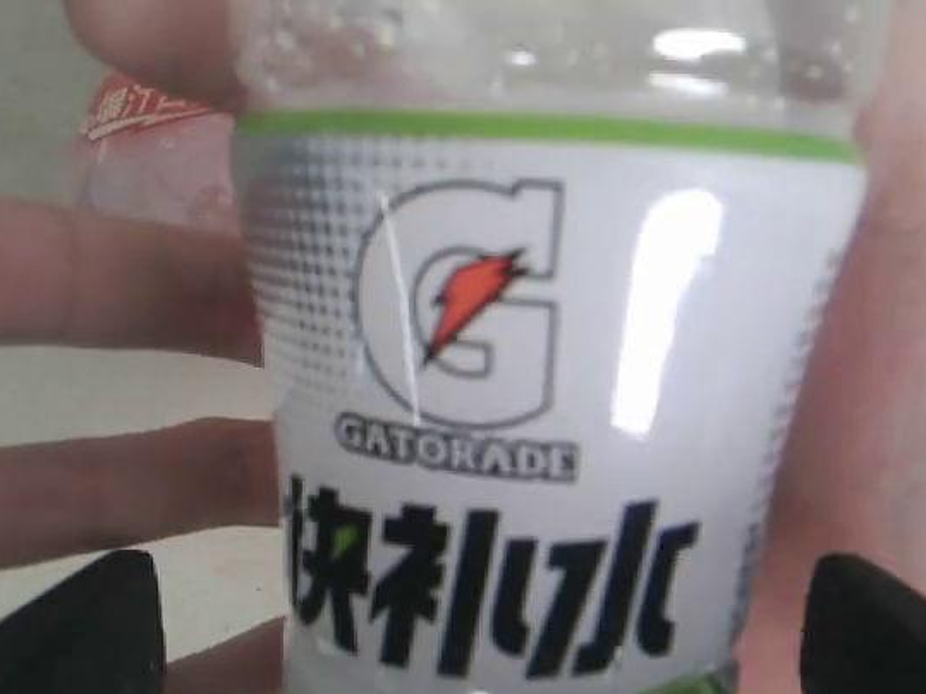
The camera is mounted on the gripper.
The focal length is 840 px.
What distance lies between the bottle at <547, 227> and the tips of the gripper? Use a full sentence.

Measured at the fingertips, my distance to the bottle at <547, 227> is 0.065 meters.

